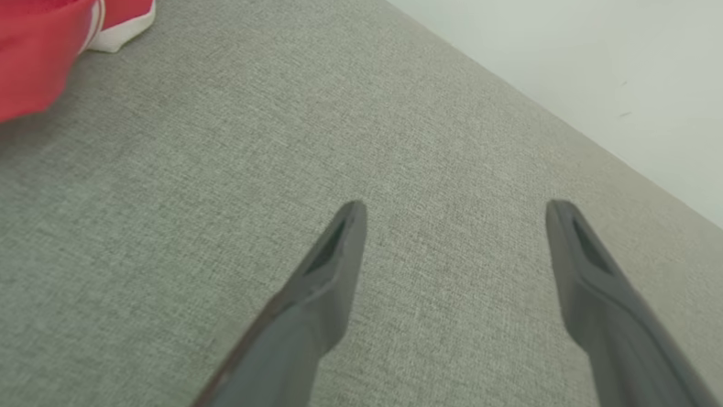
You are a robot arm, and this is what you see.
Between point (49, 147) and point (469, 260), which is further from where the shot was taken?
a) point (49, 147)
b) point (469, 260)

b

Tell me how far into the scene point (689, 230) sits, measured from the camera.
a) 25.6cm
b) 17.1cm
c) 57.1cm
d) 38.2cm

d

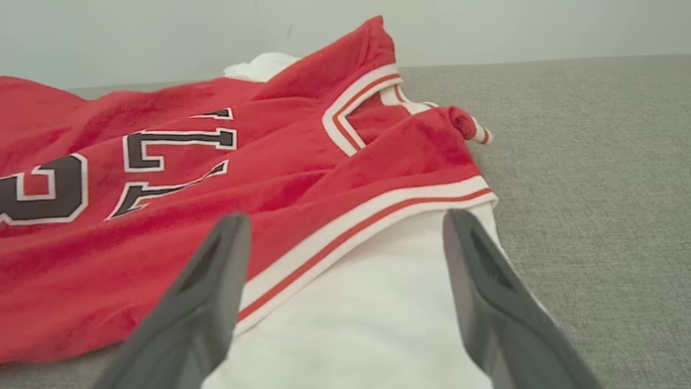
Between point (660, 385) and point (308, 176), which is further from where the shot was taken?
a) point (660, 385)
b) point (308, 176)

b

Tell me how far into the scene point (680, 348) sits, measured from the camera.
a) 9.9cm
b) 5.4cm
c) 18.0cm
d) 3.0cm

c

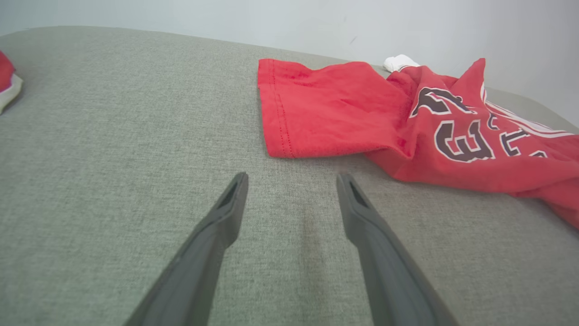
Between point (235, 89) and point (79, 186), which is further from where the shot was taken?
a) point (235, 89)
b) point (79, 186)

a

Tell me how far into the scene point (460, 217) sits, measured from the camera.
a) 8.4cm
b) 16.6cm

b

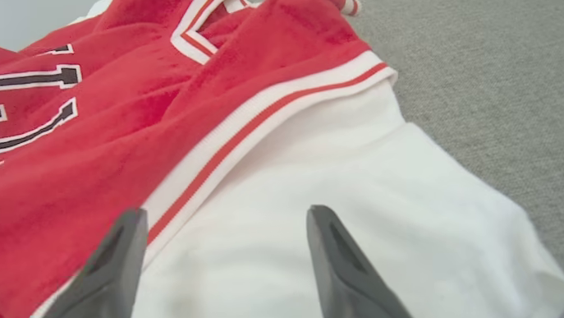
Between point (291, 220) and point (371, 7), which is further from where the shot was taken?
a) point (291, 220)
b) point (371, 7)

b

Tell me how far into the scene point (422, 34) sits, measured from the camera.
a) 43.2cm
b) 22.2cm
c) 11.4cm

b

